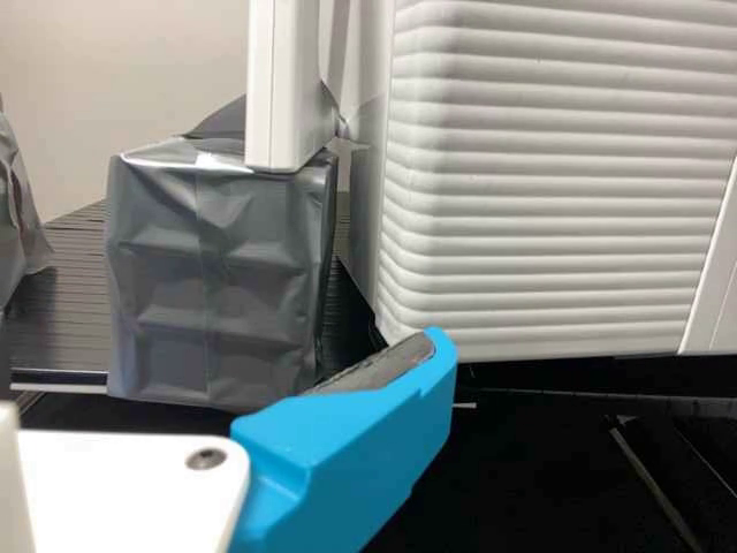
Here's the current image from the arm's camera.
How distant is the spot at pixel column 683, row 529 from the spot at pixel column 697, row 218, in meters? 0.205 m
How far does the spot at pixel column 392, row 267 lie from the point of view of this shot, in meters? 0.201 m
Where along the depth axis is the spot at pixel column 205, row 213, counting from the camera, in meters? 0.199 m
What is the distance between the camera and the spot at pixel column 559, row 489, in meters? 0.316 m
